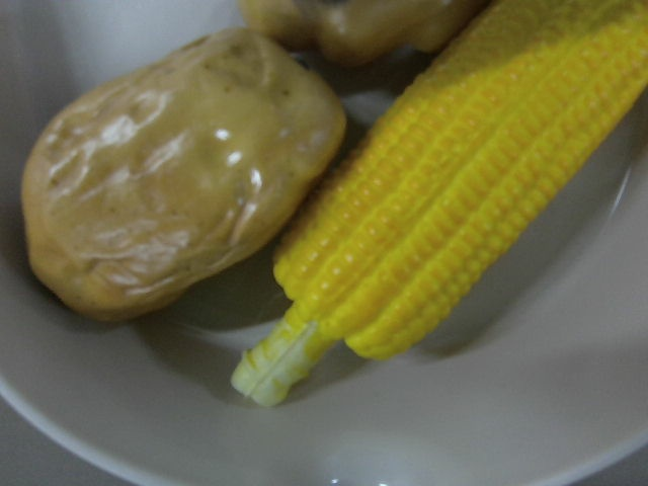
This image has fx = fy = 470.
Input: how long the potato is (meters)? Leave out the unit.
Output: 0.091
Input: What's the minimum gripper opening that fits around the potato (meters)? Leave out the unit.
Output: 0.057
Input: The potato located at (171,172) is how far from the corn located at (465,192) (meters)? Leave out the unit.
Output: 0.075
